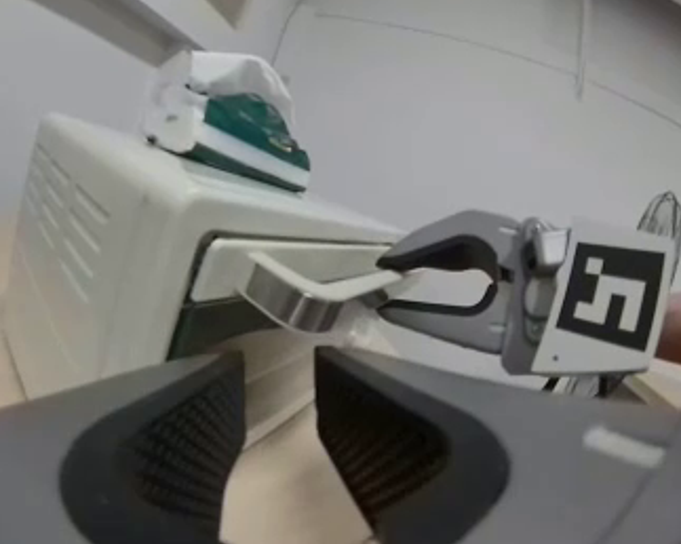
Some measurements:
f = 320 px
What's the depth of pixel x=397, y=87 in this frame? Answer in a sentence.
The estimated depth of pixel x=397, y=87 from the camera is 158.2cm.

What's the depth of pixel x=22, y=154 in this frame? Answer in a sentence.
The estimated depth of pixel x=22, y=154 from the camera is 66.2cm.

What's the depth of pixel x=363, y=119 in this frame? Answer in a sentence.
The estimated depth of pixel x=363, y=119 from the camera is 163.3cm.

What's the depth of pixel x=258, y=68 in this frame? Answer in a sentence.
The estimated depth of pixel x=258, y=68 from the camera is 26.6cm.

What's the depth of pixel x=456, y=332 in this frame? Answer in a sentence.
The estimated depth of pixel x=456, y=332 from the camera is 23.3cm.

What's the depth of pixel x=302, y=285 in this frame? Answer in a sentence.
The estimated depth of pixel x=302, y=285 from the camera is 14.3cm.

